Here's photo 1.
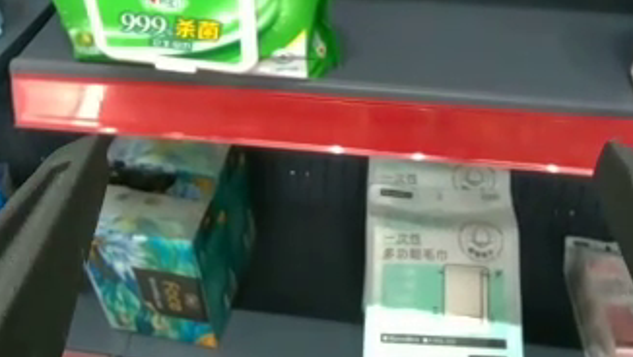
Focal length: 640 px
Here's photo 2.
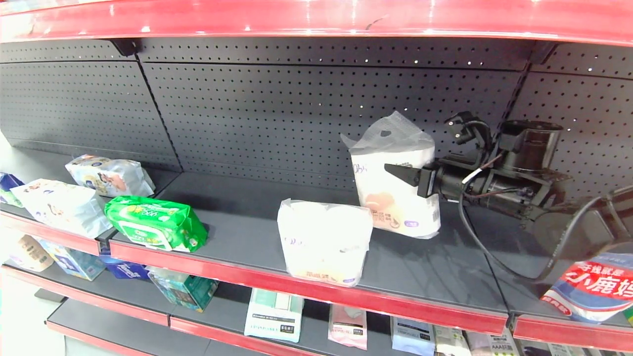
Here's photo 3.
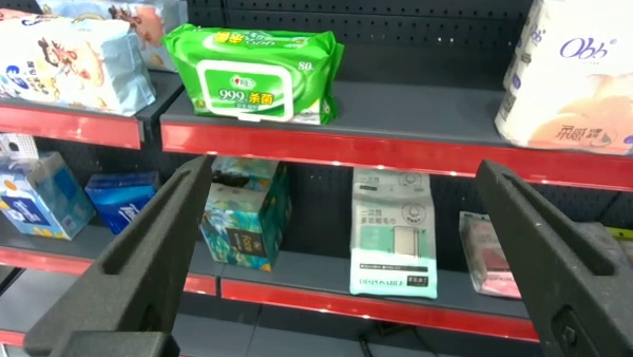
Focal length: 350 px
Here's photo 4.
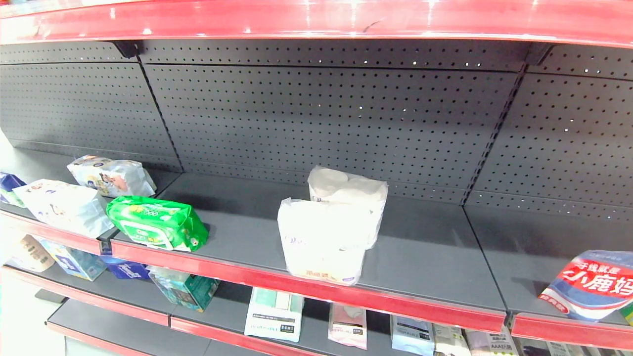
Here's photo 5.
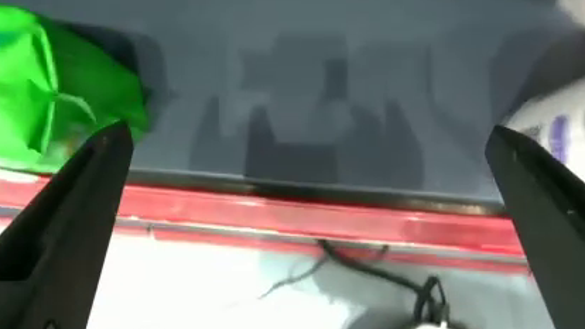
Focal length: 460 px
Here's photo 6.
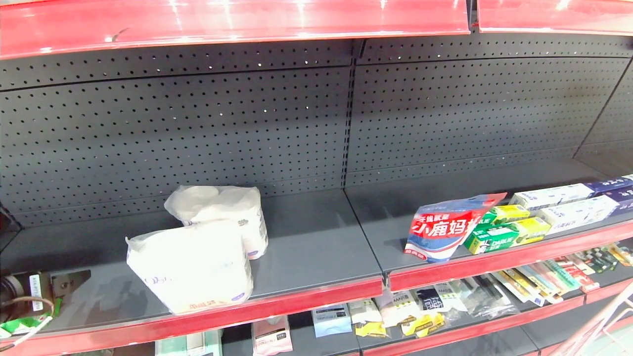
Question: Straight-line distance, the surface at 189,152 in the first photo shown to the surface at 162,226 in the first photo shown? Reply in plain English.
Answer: Around 108 mm, point to point.

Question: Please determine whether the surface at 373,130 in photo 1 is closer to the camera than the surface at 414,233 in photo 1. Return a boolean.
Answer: true

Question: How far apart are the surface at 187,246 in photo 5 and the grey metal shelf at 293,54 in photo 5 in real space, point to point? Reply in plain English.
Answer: Looks like 136 mm.

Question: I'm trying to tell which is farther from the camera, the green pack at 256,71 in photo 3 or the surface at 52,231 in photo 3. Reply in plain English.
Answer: It's the surface at 52,231 in photo 3.

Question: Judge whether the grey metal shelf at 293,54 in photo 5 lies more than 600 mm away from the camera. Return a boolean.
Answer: false

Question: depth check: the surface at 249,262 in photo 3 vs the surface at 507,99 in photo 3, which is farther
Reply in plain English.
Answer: the surface at 249,262 in photo 3

